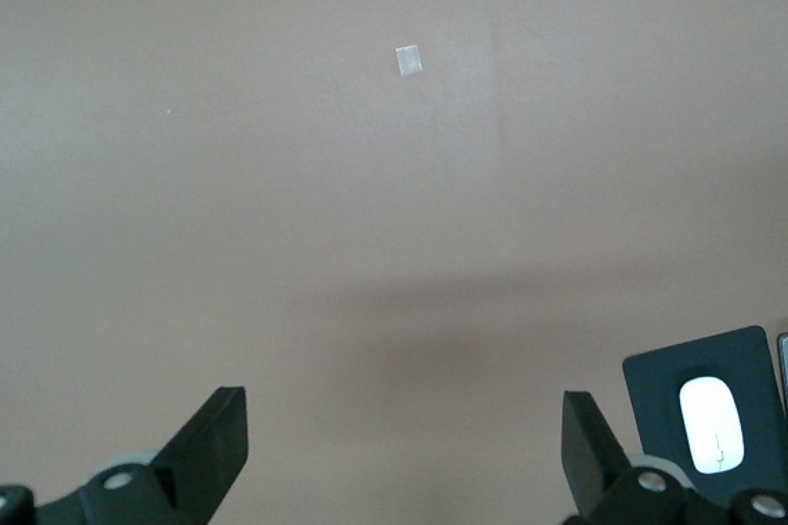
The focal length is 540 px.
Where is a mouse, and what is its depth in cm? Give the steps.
Pixel: (709, 415)
Opposite edges: (702, 378), (722, 471)
Span in pixels = sqrt((722 - 702)^2 + (471 - 378)^2) = 95 px
Physical span: about 10.9 cm
Depth = focal length * physical span / span in pixels = 540 * 10.9 / 95 = 62.0 cm
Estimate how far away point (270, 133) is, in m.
0.601
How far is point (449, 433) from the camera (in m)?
0.624
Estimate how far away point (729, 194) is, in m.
0.583
